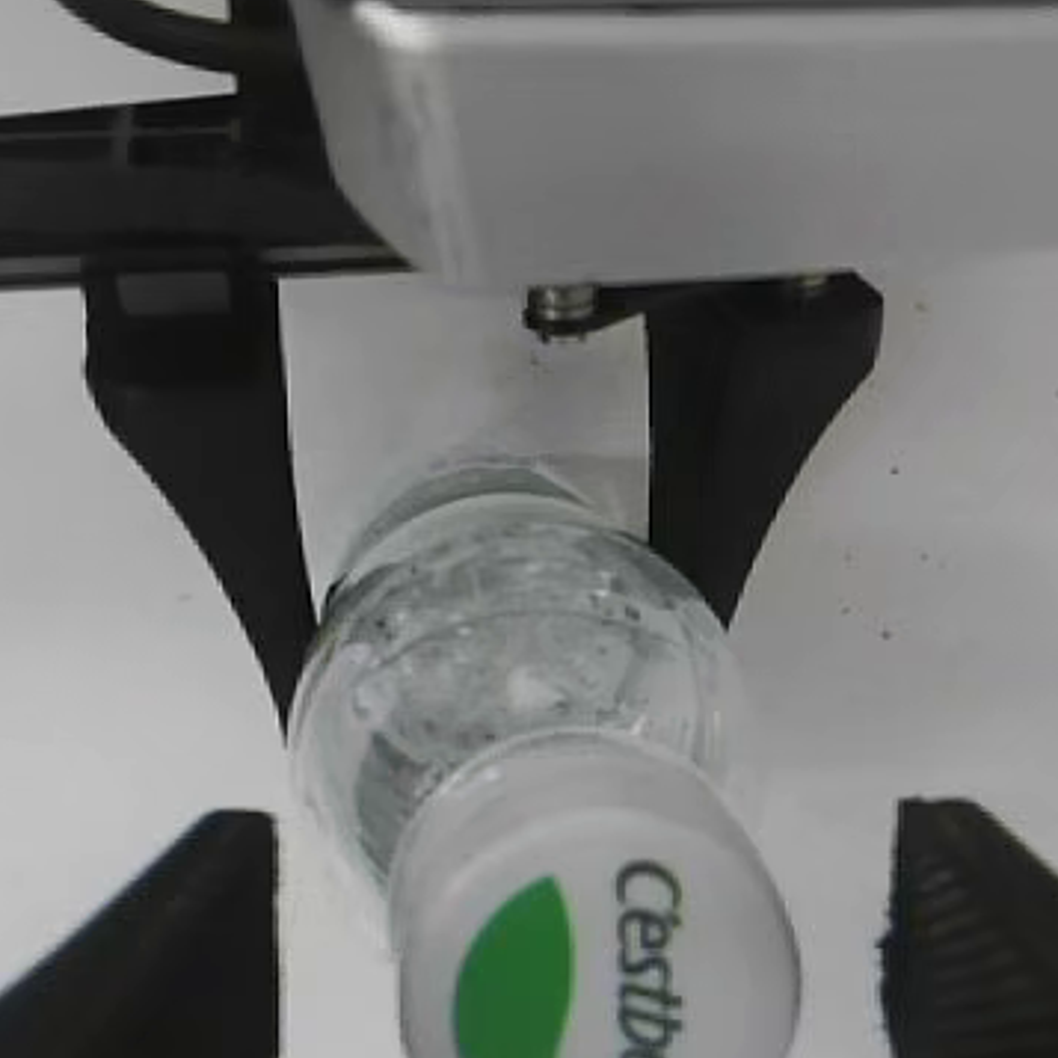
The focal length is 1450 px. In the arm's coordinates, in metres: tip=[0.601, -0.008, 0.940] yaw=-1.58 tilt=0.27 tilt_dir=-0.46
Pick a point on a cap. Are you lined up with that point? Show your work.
Cap: at (597, 979)
Going straight down, the gripper lands at: (594, 914)
Offset right in the picture ≈ -0.001 m
Offset up in the picture ≈ -0.001 m
Picture right, in the arm's axes = (cos(yaw), sin(yaw)) = (cos(-1.58), sin(-1.58)) = (-0.009, -1.000)
Picture up, in the arm's axes = (-sin(yaw), cos(yaw)) = (1.000, -0.009)
Move = offset right * picture right + offset up * picture up = -0.001 * (-0.009, -1.000) + (-0.001) * (1.000, -0.009) = (-0.001, 0.001) m
Goal = tip + move = (0.601, -0.008) + (-0.001, 0.001) = (0.600, -0.007) m
Length of the move = sqrt((-0.001)^2 + 0.001^2) = 0.001 m
Lined up (within 0.02 m)? 0.001 < 0.02, so yes
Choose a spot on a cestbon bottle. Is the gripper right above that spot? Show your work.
Cestbon bottle: at (517, 668)
Going straight down, the gripper lands at: (594, 914)
Offset right in the picture ≈ -0.003 m
Offset up in the picture ≈ 0.012 m
Picture right, in the arm's axes = (cos(yaw), sin(yaw)) = (cos(-1.58), sin(-1.58)) = (-0.009, -1.000)
Picture up, in the arm's axes = (-sin(yaw), cos(yaw)) = (1.000, -0.009)
Move = offset right * picture right + offset up * picture up = -0.003 * (-0.009, -1.000) + 0.012 * (1.000, -0.009) = (0.012, 0.003) m
Goal = tip + move = (0.601, -0.008) + (0.012, 0.003) = (0.613, -0.005) m
Length of the move = sqrt(0.012^2 + 0.003^2) = 0.012 m
Lined up (within 0.02 m)? 0.012 < 0.02, so yes
